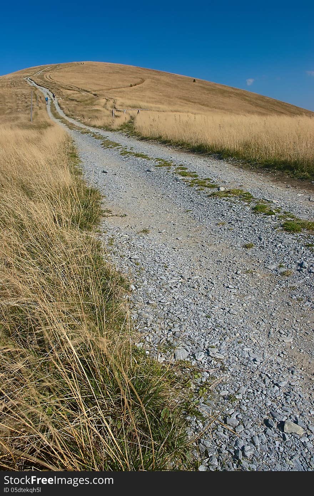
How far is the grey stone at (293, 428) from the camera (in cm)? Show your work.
Edges: (283, 427), (304, 430)
Actual size ~ 15.1 cm
Apparent size = sqrt((304 - 283)**2 + (430 - 427)**2) = 21 px
Focal length ~ 310 px
Distance from the camera = focal length * actual size / apparent size = 310 * 15.1 / 21 = 222.9 cm
